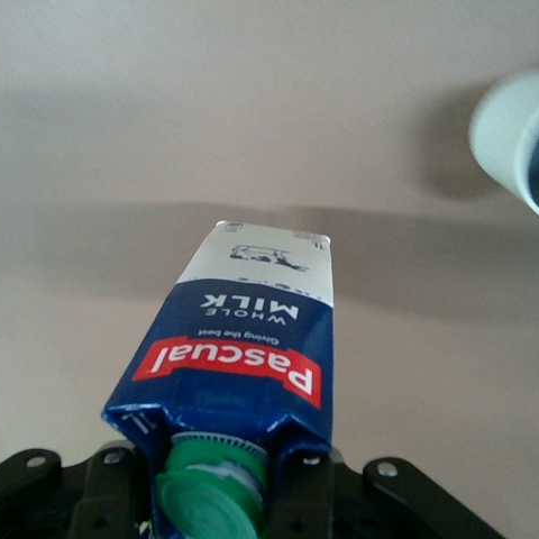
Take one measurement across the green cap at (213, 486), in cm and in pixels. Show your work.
Actual size ≈ 2.8 cm
Endpoints: (156, 486), (265, 486)
Size in pixels = 265 − 156 = 109 px
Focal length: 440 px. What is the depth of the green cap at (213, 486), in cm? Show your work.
Distance from the camera = focal length × actual size ÷ size in pixels = 440 × 2.8 ÷ 109 = 11.3 cm
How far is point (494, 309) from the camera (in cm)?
37.6
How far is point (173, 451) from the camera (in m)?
0.115
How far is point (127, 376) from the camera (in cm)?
12.4
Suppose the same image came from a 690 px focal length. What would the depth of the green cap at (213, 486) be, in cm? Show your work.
Distance from the camera = focal length × actual size ÷ size in pixels = 690 × 2.8 ÷ 109 = 17.7 cm
